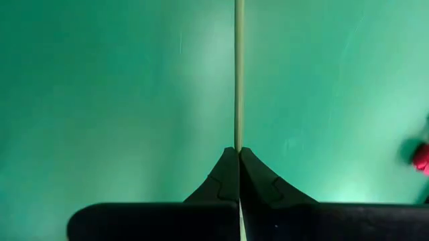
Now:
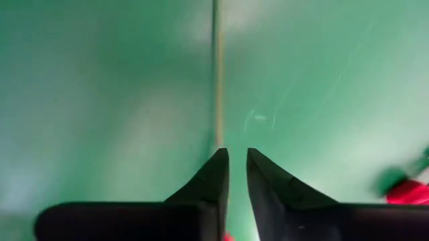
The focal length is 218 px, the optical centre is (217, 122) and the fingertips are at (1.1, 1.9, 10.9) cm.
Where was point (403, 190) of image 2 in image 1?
[425, 152]
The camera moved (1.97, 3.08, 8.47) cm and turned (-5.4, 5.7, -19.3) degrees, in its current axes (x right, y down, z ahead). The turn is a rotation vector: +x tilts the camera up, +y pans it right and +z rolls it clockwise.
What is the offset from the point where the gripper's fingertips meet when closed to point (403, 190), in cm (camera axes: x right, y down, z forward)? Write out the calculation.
Same point in image 1: (425, 152)
Lens distortion: small
With the camera's turn undone = (425, 152) rotated by (5.4, -5.7, 19.3) degrees = (368, 187)
Disparity in x = 368 - 403 = -35 px
Pixels from centre = 368 - 217 = 151 px
Depth = (focal length * move right - pixels from centre * move ahead) / disparity = (218 * 1.97 - 151 * 8.47) / (-35) = (429.46 - 1278.97) / (-35) = -849.51 / (-35) = 24.3 cm
Right of the camera: about 21.0 cm
Down from the camera: about 7.7 cm
Offset = (right, down, depth) - fingertips = (21.0, 7.7, 24.3) - (1.1, 1.9, 10.9) = (19.9, 5.8, 13.4) cm
Would closing now pinch that exact spot? no
